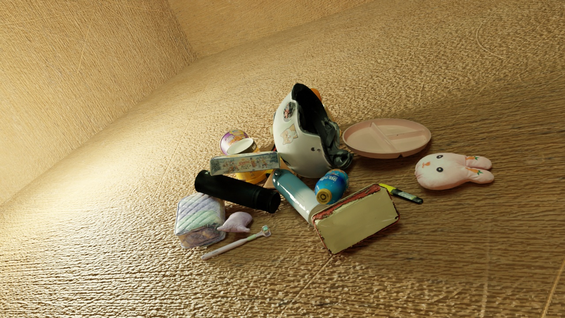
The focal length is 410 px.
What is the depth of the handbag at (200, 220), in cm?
113.1
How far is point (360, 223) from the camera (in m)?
0.800
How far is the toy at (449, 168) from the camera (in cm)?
89.1
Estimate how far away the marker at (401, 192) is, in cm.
92.4
